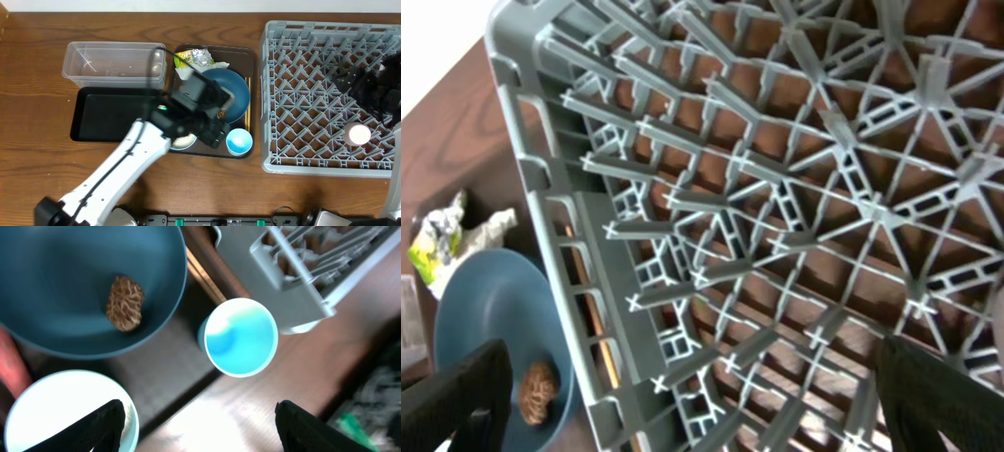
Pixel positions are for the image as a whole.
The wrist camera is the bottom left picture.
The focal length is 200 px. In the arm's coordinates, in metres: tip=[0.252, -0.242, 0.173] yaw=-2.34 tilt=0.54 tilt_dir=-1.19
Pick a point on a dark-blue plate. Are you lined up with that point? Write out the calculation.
Dark-blue plate: at (63, 277)
Where the gripper would land: (169, 369)
Offset right in the picture ≈ -0.125 m
Offset up in the picture ≈ 0.111 m
Picture right, in the arm's axes = (cos(yaw), sin(yaw)) = (cos(-2.34), sin(-2.34)) = (-0.696, -0.718)
Picture up, in the arm's axes = (-sin(yaw), cos(yaw)) = (0.718, -0.696)
Move = offset right × picture right + offset up × picture up = -0.125 × (-0.696, -0.718) + 0.111 × (0.718, -0.696) = (0.167, 0.012) m
New position = tip + move = (0.252, -0.242) + (0.167, 0.012) = (0.419, -0.230) m
Length of the move = √(0.167² + 0.012²) = 0.167 m
Lined up (within 0.02 m)? 0.167 ≥ 0.02, so no
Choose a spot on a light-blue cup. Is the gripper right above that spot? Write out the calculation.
Light-blue cup: at (241, 337)
Where the gripper would land: (169, 369)
Offset right in the picture ≈ 0.091 m
Offset up in the picture ≈ 0.042 m
Picture right, in the arm's axes = (cos(yaw), sin(yaw)) = (cos(-2.34), sin(-2.34)) = (-0.696, -0.718)
Picture up, in the arm's axes = (-sin(yaw), cos(yaw)) = (0.718, -0.696)
Move = offset right × picture right + offset up × picture up = 0.091 × (-0.696, -0.718) + 0.042 × (0.718, -0.696) = (-0.033, -0.095) m
New position = tip + move = (0.252, -0.242) + (-0.033, -0.095) = (0.219, -0.337) m
Length of the move = √((-0.033)² + (-0.095)²) = 0.101 m
Lined up (within 0.02 m)? 0.101 ≥ 0.02, so no
